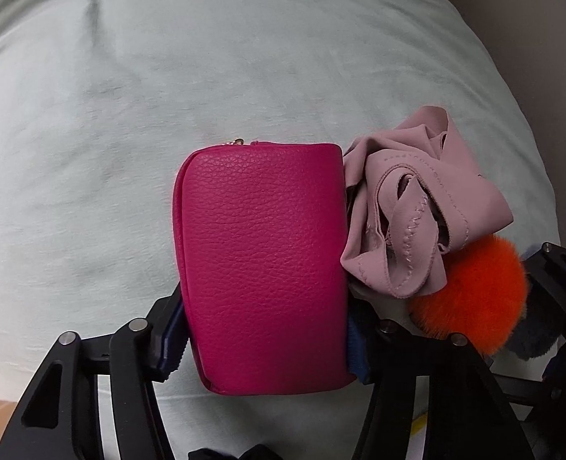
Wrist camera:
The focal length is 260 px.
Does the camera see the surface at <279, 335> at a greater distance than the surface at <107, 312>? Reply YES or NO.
NO.
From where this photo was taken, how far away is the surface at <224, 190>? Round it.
8 centimetres.
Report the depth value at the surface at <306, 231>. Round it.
8 centimetres.
